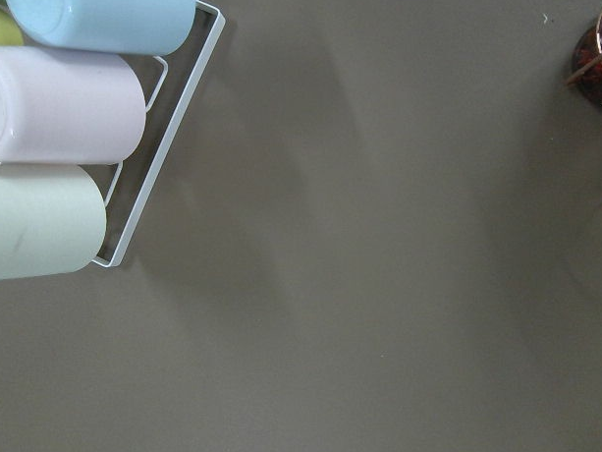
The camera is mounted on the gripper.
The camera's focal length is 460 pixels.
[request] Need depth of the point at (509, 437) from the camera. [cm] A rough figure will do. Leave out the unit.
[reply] 33
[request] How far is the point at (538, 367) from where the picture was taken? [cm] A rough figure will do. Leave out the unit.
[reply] 33
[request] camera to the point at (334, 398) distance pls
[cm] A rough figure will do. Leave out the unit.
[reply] 35
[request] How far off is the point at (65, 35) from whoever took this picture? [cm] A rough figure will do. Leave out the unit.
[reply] 24
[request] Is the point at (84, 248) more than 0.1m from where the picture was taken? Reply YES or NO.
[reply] YES
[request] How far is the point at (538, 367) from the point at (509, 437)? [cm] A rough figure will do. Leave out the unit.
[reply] 6
